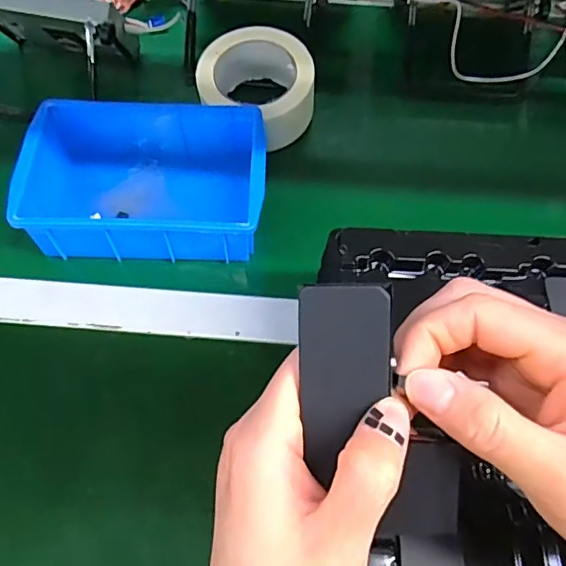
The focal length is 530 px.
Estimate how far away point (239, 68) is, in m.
0.499
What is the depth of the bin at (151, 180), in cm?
47.8
